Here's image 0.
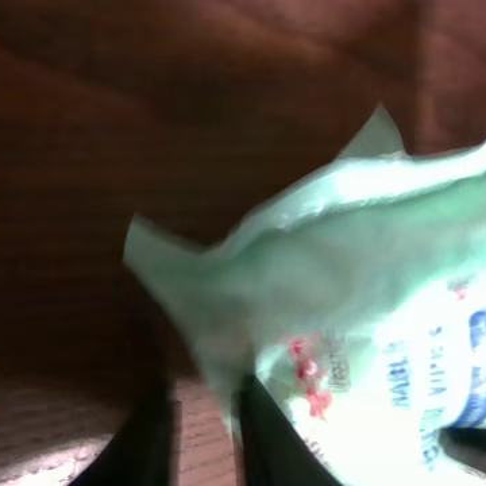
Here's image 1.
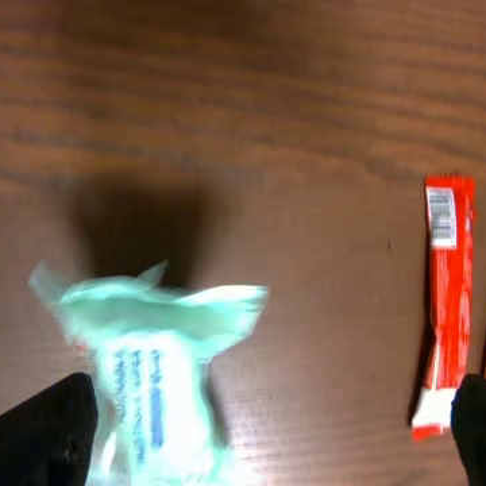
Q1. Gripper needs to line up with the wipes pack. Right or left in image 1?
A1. left

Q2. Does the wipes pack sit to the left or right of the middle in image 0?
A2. right

